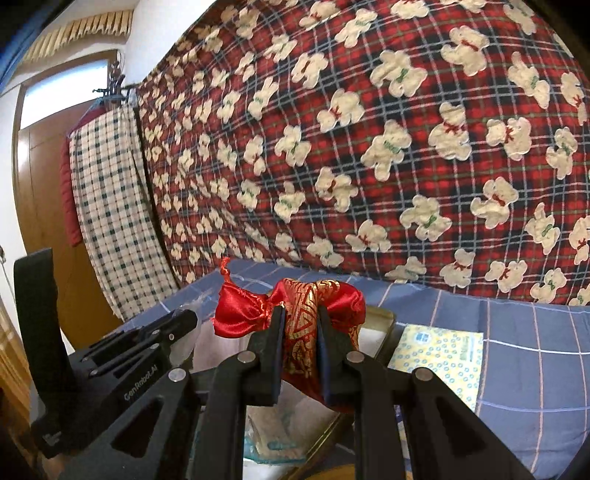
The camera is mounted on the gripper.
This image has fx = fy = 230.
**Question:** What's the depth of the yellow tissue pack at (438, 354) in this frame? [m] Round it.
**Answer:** ~0.16m.

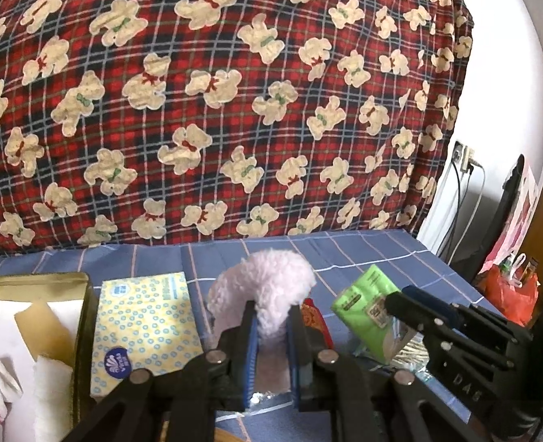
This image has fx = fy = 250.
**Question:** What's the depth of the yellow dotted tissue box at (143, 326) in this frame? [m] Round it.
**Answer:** ~0.17m.

